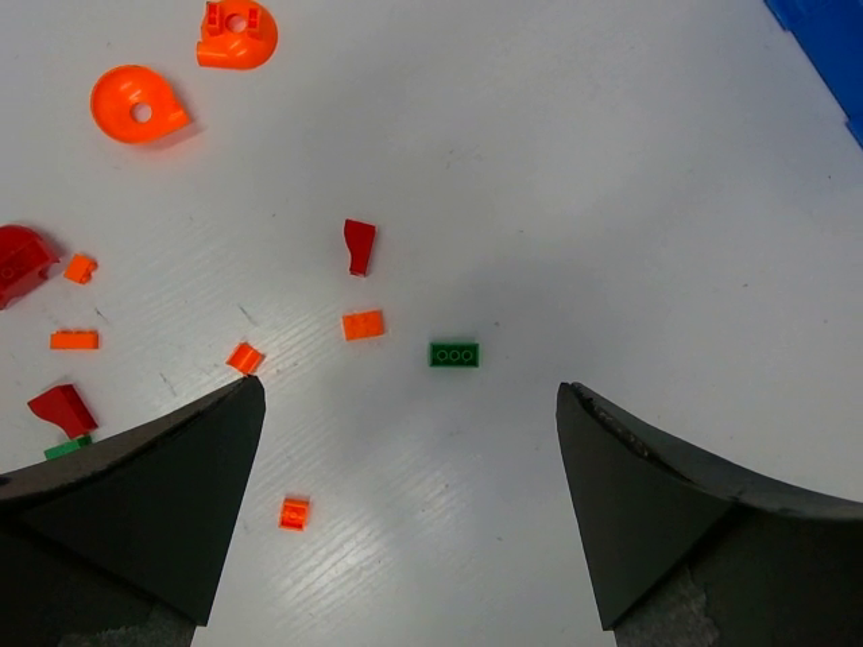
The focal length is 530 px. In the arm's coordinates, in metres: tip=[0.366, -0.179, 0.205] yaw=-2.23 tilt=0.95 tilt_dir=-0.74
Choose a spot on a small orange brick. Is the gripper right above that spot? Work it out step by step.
Small orange brick: pixel (364, 324)
Where the gripper would land: (390, 372)
Error right in the picture ≈ -0.017 m
Error up in the picture ≈ 0.031 m
Picture right, in the arm's axes = (cos(yaw), sin(yaw)) = (cos(-2.23), sin(-2.23)) = (-0.612, -0.790)
Picture up, in the arm's axes = (-sin(yaw), cos(yaw)) = (0.790, -0.612)
Move = error right × picture right + error up × picture up = -0.017 × (-0.612, -0.790) + 0.031 × (0.790, -0.612) = (0.035, -0.006) m
Goal = tip + move = (0.366, -0.179) + (0.035, -0.006) = (0.401, -0.185) m
Length of the move = √(0.035² + (-0.006)²) = 0.036 m
Lined up (within 0.02 m)? 0.036 ≥ 0.02, so no
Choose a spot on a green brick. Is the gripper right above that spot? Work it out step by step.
Green brick: pixel (445, 356)
Where the gripper would land: (390, 372)
Error right in the picture ≈ 0.034 m
Error up in the picture ≈ 0.011 m
Picture right, in the arm's axes = (cos(yaw), sin(yaw)) = (cos(-2.23), sin(-2.23)) = (-0.612, -0.790)
Picture up, in the arm's axes = (-sin(yaw), cos(yaw)) = (0.790, -0.612)
Move = error right × picture right + error up × picture up = 0.034 × (-0.612, -0.790) + 0.011 × (0.790, -0.612) = (-0.012, -0.034) m
Goal = tip + move = (0.366, -0.179) + (-0.012, -0.034) = (0.354, -0.213) m
Length of the move = √((-0.012)² + (-0.034)²) = 0.036 m
Lined up (within 0.02 m)? 0.036 ≥ 0.02, so no
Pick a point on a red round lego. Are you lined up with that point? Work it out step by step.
Red round lego: pixel (28, 256)
Where the gripper would land: (390, 372)
Error right in the picture ≈ -0.210 m
Error up in the picture ≈ 0.066 m
Picture right, in the arm's axes = (cos(yaw), sin(yaw)) = (cos(-2.23), sin(-2.23)) = (-0.612, -0.790)
Picture up, in the arm's axes = (-sin(yaw), cos(yaw)) = (0.790, -0.612)
Move = error right × picture right + error up × picture up = -0.210 × (-0.612, -0.790) + 0.066 × (0.790, -0.612) = (0.181, 0.126) m
Goal = tip + move = (0.366, -0.179) + (0.181, 0.126) = (0.547, -0.053) m
Length of the move = √(0.181² + 0.126²) = 0.221 m
Lined up (within 0.02 m)? 0.221 ≥ 0.02, so no
